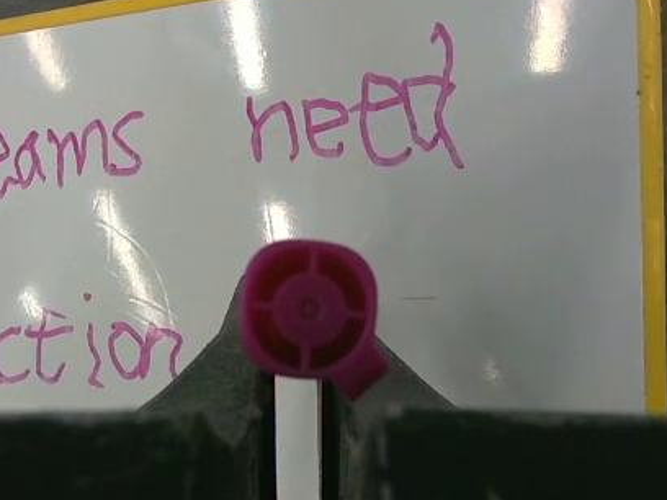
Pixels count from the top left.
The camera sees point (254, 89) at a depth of 207 millimetres.
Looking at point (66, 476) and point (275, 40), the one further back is point (275, 40).
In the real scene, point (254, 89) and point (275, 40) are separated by 17 millimetres, point to point.
